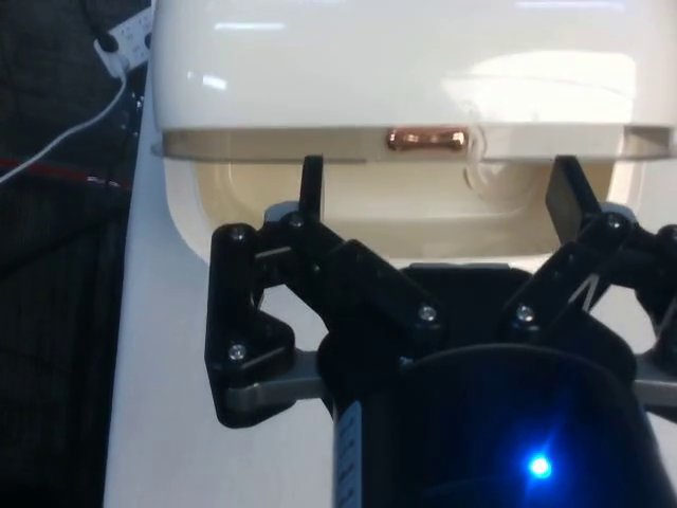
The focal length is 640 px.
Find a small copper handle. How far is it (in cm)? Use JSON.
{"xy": [427, 139], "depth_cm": 34.1}
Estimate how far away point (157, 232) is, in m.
0.632
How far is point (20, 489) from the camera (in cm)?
154.1
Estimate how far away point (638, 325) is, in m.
0.631
